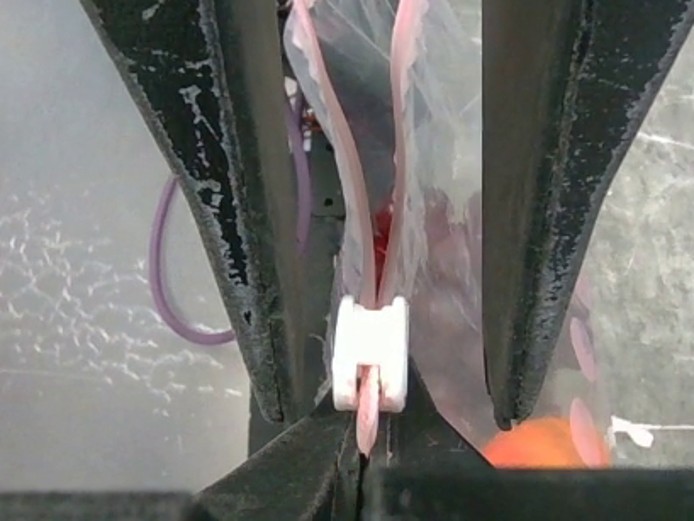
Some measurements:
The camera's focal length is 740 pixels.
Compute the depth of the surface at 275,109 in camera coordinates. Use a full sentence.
From the lens, the surface at 275,109 is about 9.5cm away.
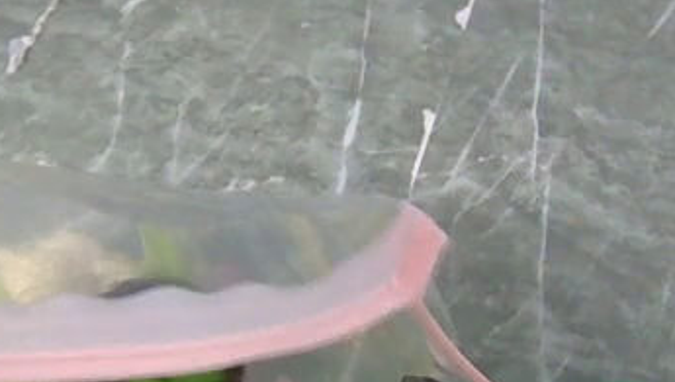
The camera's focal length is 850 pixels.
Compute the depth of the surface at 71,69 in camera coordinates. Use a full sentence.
From the lens, the surface at 71,69 is about 46.1cm away.
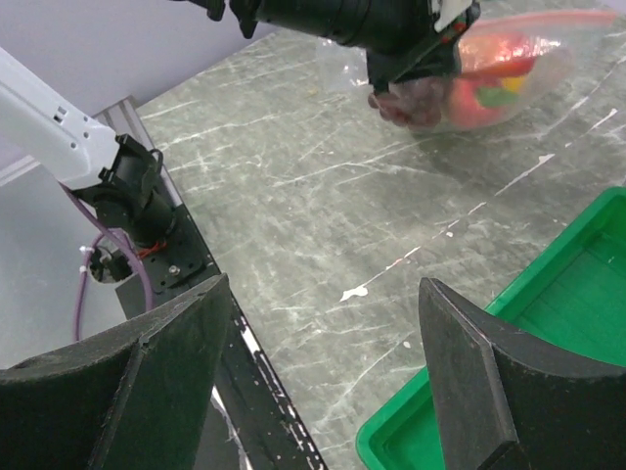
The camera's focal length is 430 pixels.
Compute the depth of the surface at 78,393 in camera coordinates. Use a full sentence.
From the lens, the surface at 78,393 is about 6.6cm away.
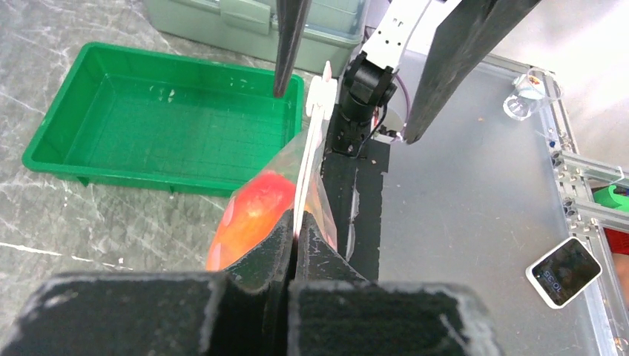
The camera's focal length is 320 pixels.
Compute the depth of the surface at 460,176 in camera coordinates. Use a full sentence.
From the lens, the surface at 460,176 is about 63.1cm away.
